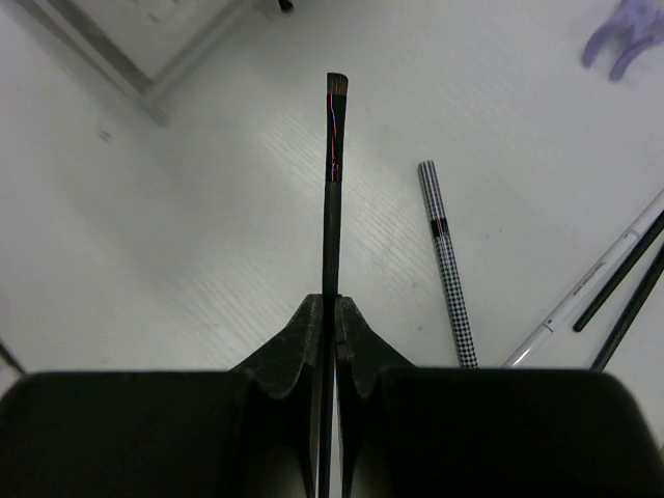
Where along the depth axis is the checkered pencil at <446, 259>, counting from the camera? It's roughly 24.3 centimeters from the lens.
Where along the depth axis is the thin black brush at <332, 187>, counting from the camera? It's roughly 14.1 centimeters from the lens.
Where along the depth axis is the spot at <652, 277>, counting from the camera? It's roughly 23.6 centimeters from the lens.
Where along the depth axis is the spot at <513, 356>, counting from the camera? It's roughly 23.9 centimeters from the lens.
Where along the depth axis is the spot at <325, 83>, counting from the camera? It's roughly 27.0 centimeters from the lens.
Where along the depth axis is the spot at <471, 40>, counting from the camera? It's roughly 26.5 centimeters from the lens.
